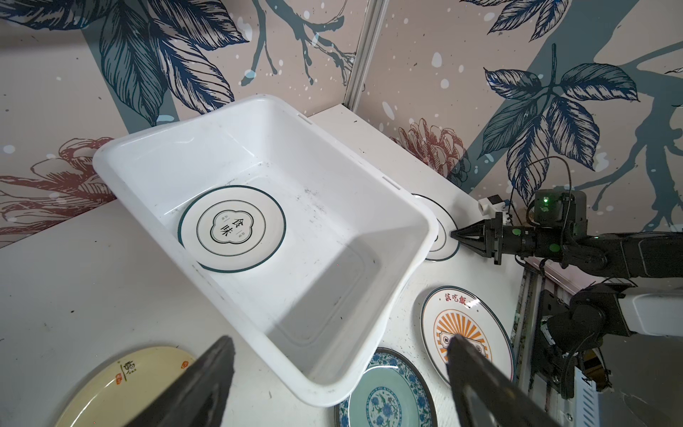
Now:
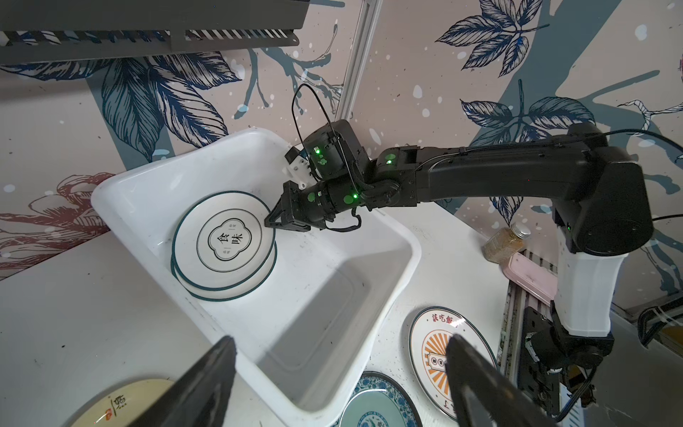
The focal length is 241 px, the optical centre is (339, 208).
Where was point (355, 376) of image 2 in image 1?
[369, 353]
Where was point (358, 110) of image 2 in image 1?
[371, 81]
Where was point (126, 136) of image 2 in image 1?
[128, 99]
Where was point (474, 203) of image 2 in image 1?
[491, 183]
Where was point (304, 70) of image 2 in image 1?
[315, 34]
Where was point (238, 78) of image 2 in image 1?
[245, 39]
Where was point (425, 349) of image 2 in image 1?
[437, 328]
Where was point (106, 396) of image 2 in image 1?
[116, 361]
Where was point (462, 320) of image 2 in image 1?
[476, 301]
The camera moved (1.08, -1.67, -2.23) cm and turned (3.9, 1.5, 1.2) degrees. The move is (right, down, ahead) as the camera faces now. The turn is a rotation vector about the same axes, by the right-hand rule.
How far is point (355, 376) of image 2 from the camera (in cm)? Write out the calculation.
Match in image 1: (369, 353)
Lens distortion: small, but non-square pixels can throw off triangulation
Estimated depth ≈ 26.3 cm
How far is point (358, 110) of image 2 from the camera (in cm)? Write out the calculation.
Match in image 1: (371, 81)
Lens distortion: small, but non-square pixels can throw off triangulation
Estimated depth ≈ 86.1 cm
